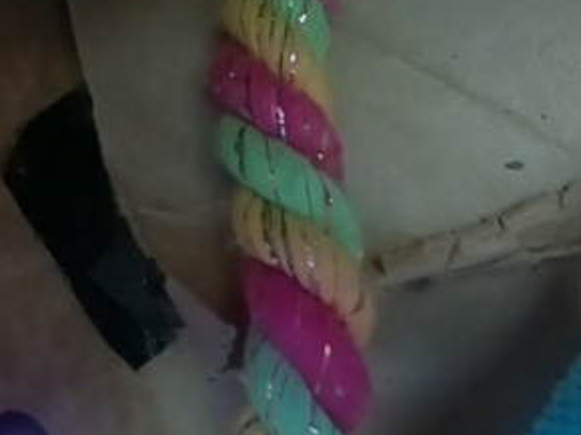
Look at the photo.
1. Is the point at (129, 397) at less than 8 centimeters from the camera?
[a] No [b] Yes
a
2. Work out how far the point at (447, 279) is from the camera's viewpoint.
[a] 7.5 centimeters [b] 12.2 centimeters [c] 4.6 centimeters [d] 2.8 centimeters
b
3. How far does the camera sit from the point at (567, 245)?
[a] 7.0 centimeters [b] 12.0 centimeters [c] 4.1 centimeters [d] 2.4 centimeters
b
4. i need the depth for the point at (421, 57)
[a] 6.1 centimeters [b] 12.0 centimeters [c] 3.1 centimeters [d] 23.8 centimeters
b
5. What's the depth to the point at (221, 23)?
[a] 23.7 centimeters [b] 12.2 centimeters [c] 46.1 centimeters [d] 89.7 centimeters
b
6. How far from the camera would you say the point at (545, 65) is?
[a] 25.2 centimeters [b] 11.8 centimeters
b
